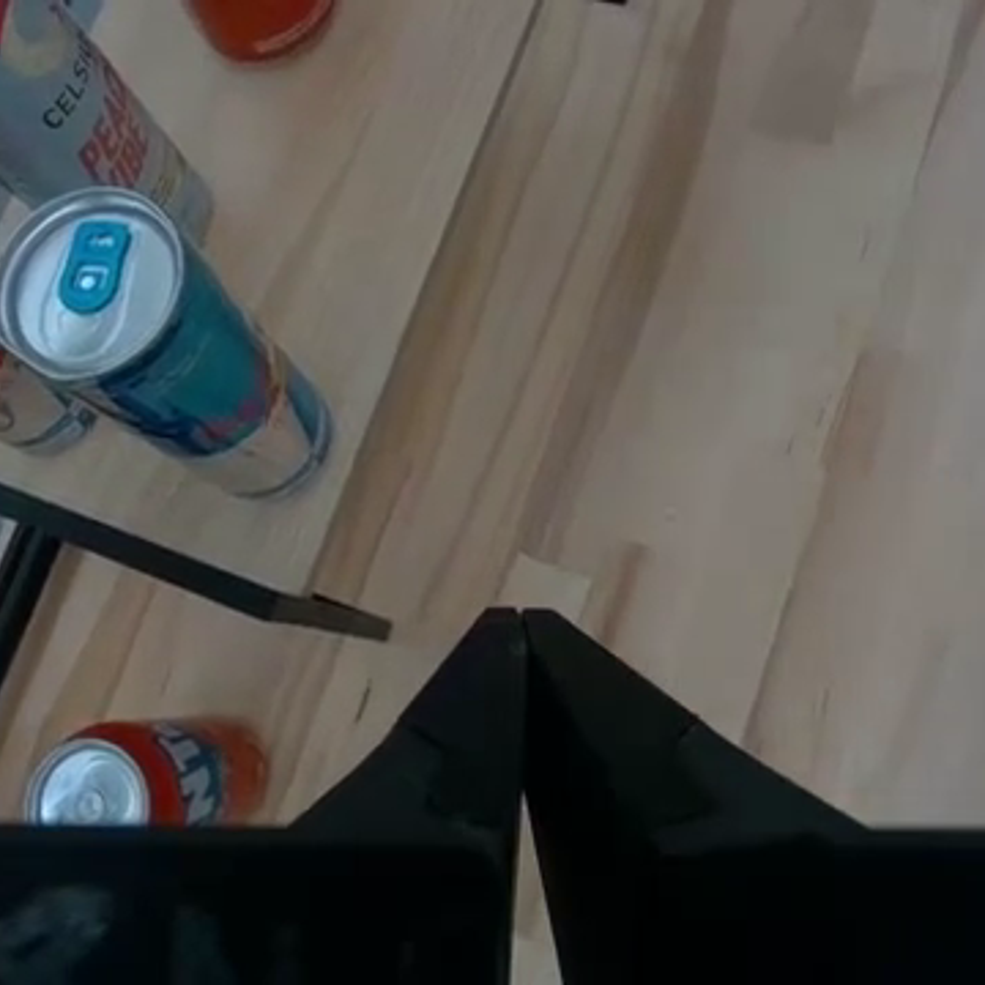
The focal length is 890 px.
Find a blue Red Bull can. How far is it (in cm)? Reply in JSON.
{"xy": [116, 313], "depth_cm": 21.4}
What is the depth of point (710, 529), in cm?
45.2
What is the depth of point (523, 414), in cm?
48.1
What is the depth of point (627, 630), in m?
0.449
